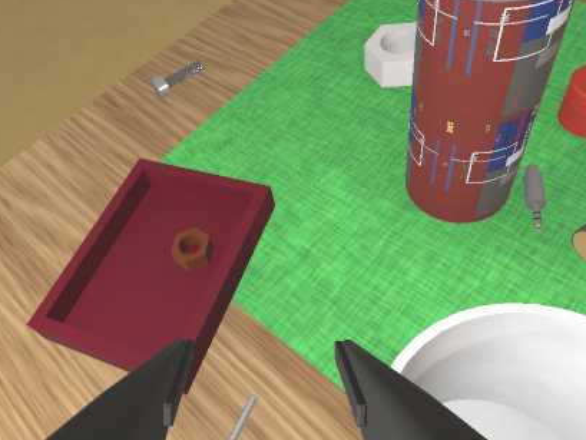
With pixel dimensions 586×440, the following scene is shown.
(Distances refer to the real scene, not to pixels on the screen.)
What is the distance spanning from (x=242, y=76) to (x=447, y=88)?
0.642ft

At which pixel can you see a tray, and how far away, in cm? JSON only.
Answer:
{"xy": [143, 274], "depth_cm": 27.4}

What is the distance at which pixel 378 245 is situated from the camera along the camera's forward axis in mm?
269

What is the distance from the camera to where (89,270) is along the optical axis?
10.75 inches

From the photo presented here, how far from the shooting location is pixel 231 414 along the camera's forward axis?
0.754 feet

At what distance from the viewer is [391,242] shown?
0.269 m

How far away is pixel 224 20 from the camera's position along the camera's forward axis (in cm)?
40.7

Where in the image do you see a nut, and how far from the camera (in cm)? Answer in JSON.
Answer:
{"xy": [189, 241], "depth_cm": 27.7}

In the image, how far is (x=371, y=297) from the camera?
253 mm

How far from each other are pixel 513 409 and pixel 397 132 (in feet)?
0.539

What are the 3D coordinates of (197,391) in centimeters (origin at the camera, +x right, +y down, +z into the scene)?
(-4.5, 7.9, 23.8)

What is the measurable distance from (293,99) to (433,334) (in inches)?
8.94

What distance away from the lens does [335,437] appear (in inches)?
8.64

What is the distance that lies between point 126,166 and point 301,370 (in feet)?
0.579

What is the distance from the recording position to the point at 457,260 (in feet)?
0.849

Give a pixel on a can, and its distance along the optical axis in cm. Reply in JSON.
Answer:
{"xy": [482, 69], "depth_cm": 18.7}

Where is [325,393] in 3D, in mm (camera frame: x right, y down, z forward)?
(14, 77, 230)

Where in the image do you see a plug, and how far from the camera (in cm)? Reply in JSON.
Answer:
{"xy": [535, 192], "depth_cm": 26.5}
